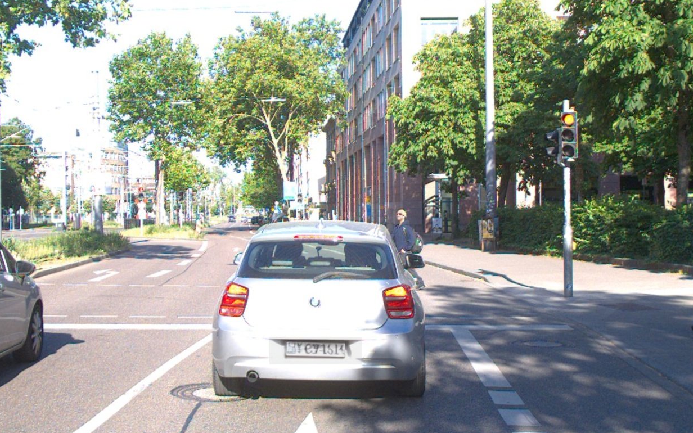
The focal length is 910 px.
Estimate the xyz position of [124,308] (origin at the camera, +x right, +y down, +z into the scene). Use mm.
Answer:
(-3544, 1397, 14466)

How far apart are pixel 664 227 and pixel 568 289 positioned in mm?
6365

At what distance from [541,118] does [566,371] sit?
79.4ft

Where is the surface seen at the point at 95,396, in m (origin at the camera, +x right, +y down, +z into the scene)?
(-2.07, 1.42, 7.48)

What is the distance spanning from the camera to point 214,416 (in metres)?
6.76

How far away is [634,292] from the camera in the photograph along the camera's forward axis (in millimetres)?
16872

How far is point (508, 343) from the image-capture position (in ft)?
35.1

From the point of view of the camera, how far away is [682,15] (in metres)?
22.9

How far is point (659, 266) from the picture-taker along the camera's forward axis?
22.0m

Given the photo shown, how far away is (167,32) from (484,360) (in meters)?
58.3

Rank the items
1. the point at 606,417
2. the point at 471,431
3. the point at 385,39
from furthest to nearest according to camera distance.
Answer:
1. the point at 385,39
2. the point at 606,417
3. the point at 471,431

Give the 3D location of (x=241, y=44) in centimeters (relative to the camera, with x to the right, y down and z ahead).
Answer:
(-907, -1413, 7834)

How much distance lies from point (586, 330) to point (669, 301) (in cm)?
389

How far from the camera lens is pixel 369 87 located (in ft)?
260

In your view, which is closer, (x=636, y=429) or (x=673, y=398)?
(x=636, y=429)

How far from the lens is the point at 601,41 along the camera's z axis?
75.9 ft

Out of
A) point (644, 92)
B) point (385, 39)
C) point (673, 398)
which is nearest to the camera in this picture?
point (673, 398)

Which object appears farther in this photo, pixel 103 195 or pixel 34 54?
pixel 103 195

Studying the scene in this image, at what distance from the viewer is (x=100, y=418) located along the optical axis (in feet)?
21.9

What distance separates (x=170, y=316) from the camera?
13.4m

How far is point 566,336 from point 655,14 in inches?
579

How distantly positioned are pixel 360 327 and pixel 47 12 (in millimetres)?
15895

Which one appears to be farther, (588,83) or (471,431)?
(588,83)
